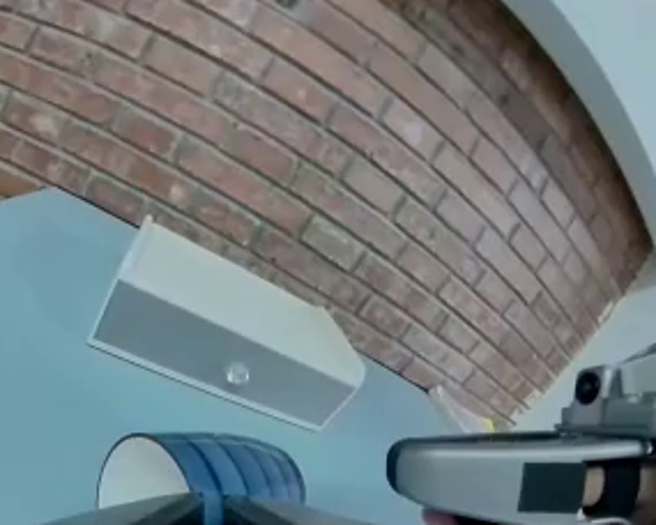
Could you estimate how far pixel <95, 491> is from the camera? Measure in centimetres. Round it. 13
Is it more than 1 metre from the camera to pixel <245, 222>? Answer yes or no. No.
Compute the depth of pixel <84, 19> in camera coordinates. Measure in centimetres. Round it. 41
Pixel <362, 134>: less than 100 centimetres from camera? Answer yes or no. Yes.
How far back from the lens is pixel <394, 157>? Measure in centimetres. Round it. 61
